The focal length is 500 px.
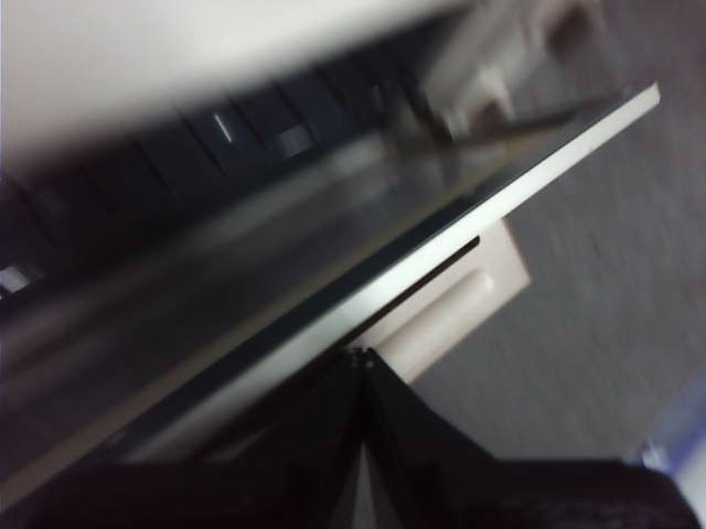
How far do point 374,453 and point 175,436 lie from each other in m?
0.04

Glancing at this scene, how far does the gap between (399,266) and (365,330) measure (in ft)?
0.08

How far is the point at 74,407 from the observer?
0.24m

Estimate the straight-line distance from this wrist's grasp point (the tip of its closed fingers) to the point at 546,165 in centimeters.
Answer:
7.3

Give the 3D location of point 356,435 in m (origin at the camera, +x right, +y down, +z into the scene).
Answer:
(-0.001, 0.037, 0.110)

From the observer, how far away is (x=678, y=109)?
0.42 meters

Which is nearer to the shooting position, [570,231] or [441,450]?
[441,450]

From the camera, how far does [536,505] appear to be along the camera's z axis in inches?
2.04

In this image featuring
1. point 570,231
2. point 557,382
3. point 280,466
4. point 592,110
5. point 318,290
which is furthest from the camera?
point 570,231

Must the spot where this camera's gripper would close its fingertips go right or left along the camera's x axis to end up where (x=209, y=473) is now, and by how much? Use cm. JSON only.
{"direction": "left", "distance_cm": 1.8}

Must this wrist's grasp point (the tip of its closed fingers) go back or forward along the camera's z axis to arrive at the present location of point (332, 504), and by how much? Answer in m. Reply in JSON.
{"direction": "back", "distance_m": 0.038}

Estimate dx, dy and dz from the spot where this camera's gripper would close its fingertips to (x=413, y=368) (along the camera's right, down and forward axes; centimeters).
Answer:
(1.4, 0.1, 2.5)

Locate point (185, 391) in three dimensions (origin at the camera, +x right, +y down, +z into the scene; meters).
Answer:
(-0.037, 0.027, 0.107)

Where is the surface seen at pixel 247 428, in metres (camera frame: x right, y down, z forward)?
(-0.025, 0.036, 0.111)

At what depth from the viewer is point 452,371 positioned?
317 mm

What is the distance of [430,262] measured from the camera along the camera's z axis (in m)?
0.12

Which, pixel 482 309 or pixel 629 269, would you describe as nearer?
pixel 482 309

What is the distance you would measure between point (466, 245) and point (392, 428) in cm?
6.9

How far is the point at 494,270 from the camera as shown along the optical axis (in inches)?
6.17

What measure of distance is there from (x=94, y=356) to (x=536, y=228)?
0.938ft

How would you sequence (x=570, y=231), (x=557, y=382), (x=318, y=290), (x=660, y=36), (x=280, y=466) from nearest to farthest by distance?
1. (x=280, y=466)
2. (x=318, y=290)
3. (x=557, y=382)
4. (x=570, y=231)
5. (x=660, y=36)

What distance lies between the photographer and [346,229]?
0.28 metres

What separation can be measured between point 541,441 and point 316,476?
0.956 ft

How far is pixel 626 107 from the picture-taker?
0.14m

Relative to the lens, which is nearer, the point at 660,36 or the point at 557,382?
the point at 557,382

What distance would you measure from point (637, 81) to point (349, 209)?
11.70 inches

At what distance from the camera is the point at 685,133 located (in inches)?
16.44
